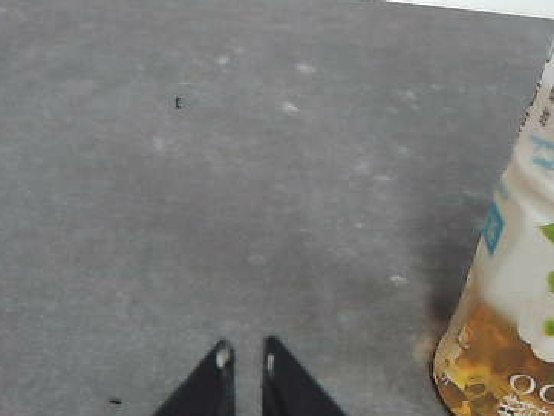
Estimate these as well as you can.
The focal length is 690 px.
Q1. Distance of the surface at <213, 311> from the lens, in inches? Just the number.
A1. 11.9

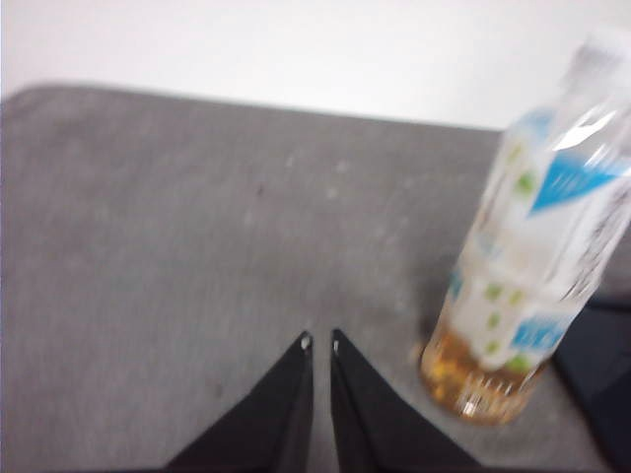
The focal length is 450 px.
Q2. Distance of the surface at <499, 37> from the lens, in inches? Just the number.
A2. 25.7

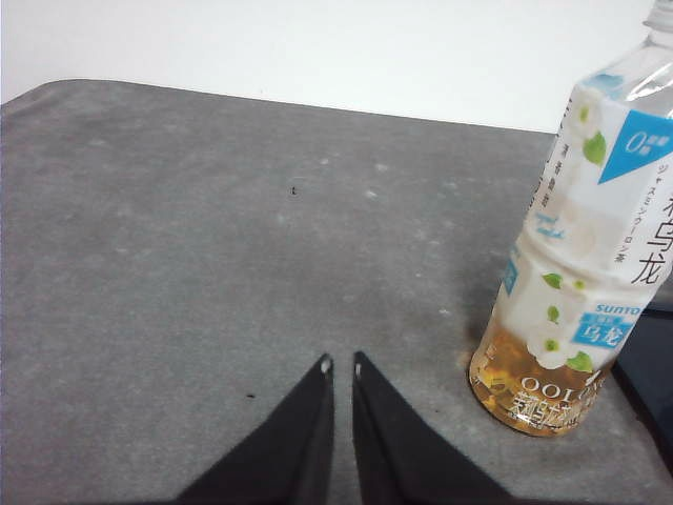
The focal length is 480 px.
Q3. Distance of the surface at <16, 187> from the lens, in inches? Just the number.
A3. 16.0

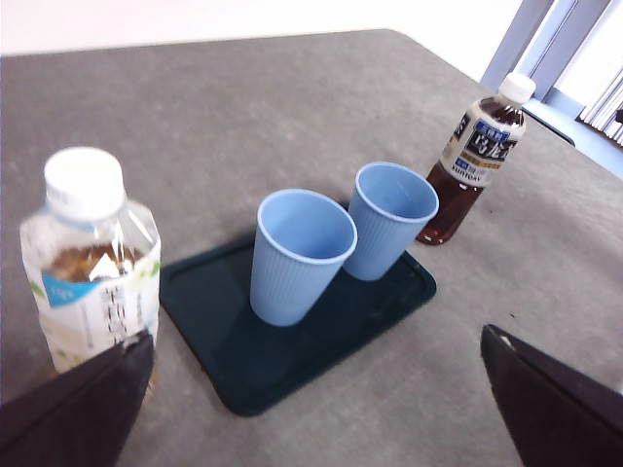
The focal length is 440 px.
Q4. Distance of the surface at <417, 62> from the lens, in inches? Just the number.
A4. 38.5

